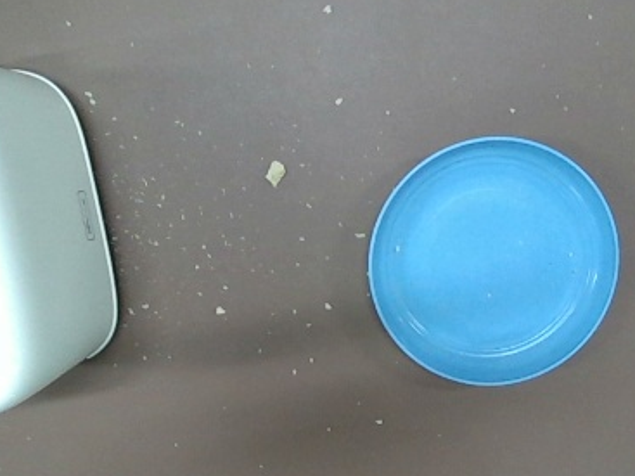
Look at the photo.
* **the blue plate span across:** 20 cm
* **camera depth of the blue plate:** 55 cm
